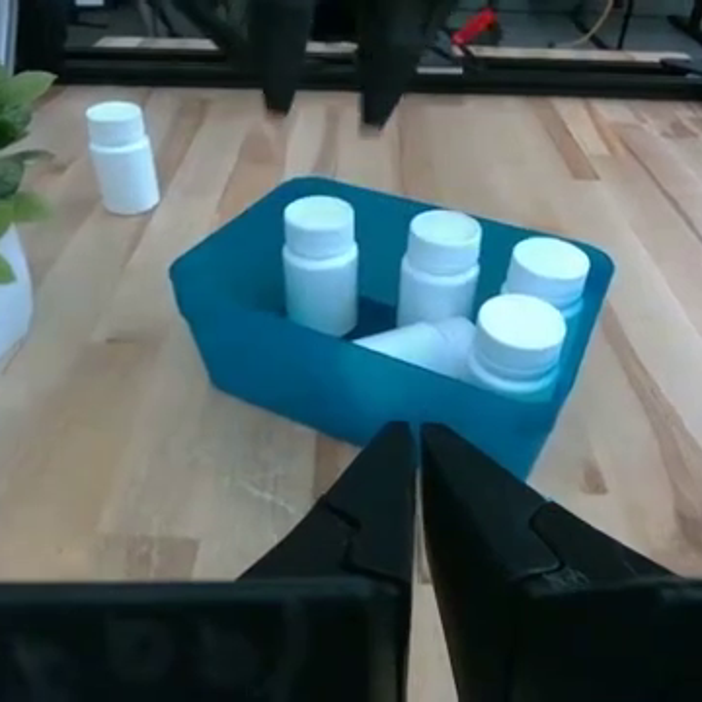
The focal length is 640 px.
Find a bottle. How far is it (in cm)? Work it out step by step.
Pixel: (318, 252)
Endpoints: (283, 265), (357, 265)
Size in pixels = 357 − 283 = 74 px
Actual size ≈ 3.8 cm
Depth = focal length × actual size / size in pixels = 640 × 3.8 / 74 = 32.9 cm
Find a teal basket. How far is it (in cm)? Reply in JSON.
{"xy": [297, 371], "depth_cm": 28.2}
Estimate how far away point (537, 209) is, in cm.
48.6
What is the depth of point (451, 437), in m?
0.098
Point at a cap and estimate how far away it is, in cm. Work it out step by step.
Pixel: (443, 242)
Endpoints: (410, 238), (478, 247)
Size in pixels = √((478 − 410)² + (247 − 238)²) = 69 px
Actual size ≈ 3.3 cm
Depth = focal length × actual size / size in pixels = 640 × 3.3 / 69 = 30.6 cm
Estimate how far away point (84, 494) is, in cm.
27.6
